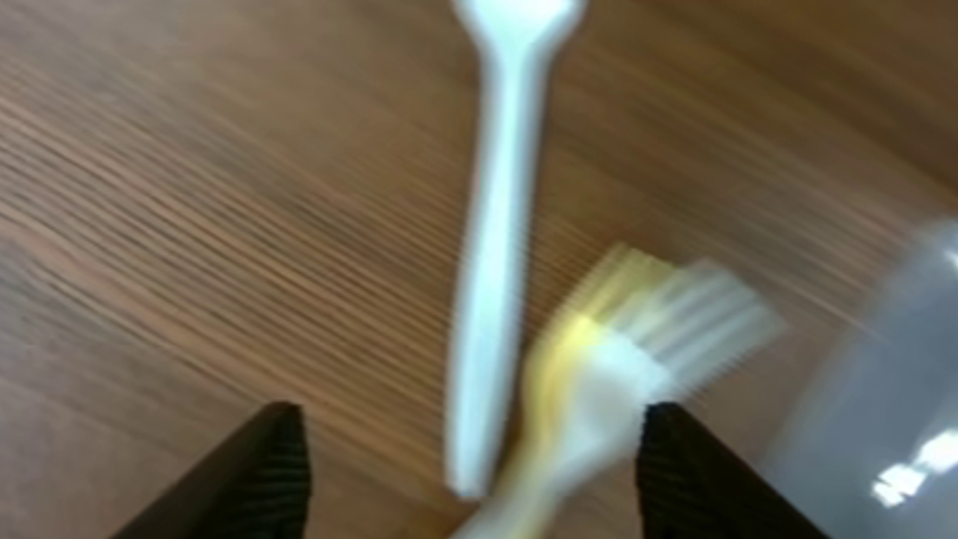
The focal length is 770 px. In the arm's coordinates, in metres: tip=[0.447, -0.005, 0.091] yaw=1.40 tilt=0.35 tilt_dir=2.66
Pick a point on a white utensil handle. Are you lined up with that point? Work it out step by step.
White utensil handle: at (493, 261)
Where the gripper would land: (431, 248)
Gap right in the image ~ 0.016 m
Gap up in the image ~ -0.002 m
Image right, in the arm's axes = (cos(yaw), sin(yaw)) = (cos(1.40), sin(1.40)) = (0.170, 0.985)
Image up, in the arm's axes = (-sin(yaw), cos(yaw)) = (-0.985, 0.170)
Move = gap right * image right + gap up * image up = 0.016 * (0.170, 0.985) + (-0.002) * (-0.985, 0.170) = (0.005, 0.015) m
New position = tip + move = (0.447, -0.005) + (0.005, 0.015) = (0.452, 0.010) m
Length of the move = sqrt(0.005**2 + 0.015**2) = 0.016 m
Lined up (within 0.02 m)? 0.016 < 0.02, so yes
